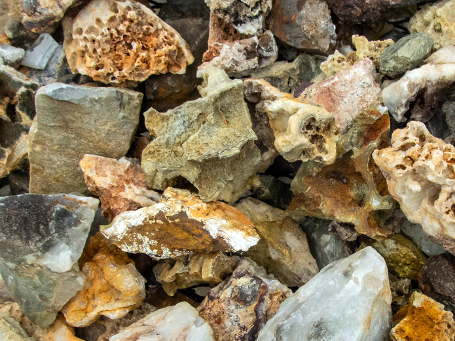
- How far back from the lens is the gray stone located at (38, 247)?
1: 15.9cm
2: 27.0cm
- 2
